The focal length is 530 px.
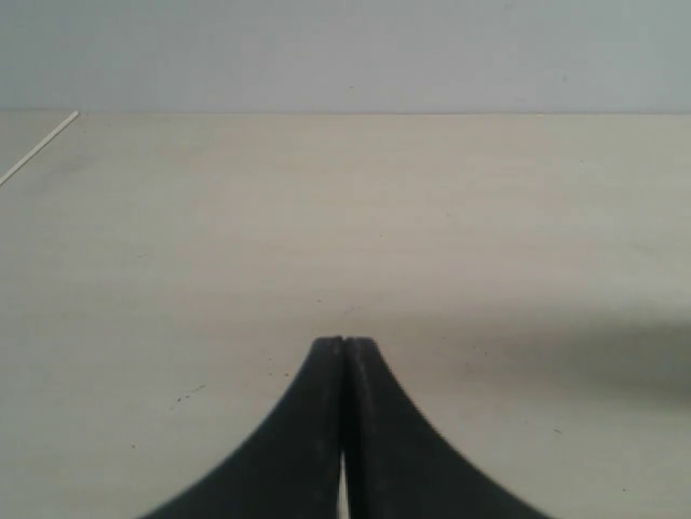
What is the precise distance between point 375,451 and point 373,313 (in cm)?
30.2

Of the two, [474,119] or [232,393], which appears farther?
[474,119]

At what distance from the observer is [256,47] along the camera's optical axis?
616mm

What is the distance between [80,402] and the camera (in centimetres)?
31.8

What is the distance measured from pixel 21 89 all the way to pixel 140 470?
0.56 m

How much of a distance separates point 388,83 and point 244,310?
0.37 metres

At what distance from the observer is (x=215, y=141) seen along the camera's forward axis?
603 millimetres

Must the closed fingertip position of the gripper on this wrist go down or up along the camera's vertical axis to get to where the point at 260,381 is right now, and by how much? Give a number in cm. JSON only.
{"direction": "down", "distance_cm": 5.8}

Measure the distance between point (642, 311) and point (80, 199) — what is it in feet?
1.58

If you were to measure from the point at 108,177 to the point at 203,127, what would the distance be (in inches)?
5.52

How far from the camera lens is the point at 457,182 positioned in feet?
1.71

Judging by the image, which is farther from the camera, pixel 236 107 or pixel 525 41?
pixel 236 107

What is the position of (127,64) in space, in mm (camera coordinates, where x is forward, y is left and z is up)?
(634, 255, 202)

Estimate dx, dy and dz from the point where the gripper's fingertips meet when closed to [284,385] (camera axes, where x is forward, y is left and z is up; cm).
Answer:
(20.6, 3.8, -6.0)

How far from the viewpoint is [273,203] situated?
0.49 metres

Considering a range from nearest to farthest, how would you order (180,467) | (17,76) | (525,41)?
(180,467), (525,41), (17,76)

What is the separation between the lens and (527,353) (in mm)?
344

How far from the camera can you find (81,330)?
14.41 inches

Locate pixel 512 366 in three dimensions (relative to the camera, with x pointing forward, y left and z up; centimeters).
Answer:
(33.6, -10.6, -8.2)

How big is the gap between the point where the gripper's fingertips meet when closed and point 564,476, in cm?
21.4

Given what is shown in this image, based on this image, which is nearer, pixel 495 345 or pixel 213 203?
pixel 495 345

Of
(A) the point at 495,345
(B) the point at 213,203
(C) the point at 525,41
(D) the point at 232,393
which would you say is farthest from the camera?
(C) the point at 525,41

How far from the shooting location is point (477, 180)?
0.53 meters

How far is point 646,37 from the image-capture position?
593 millimetres

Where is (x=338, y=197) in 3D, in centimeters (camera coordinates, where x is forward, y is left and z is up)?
(50.3, 0.5, 3.6)

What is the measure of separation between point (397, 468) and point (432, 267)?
351mm

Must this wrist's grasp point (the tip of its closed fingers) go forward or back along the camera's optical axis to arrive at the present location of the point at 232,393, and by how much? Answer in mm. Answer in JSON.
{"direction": "forward", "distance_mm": 202}
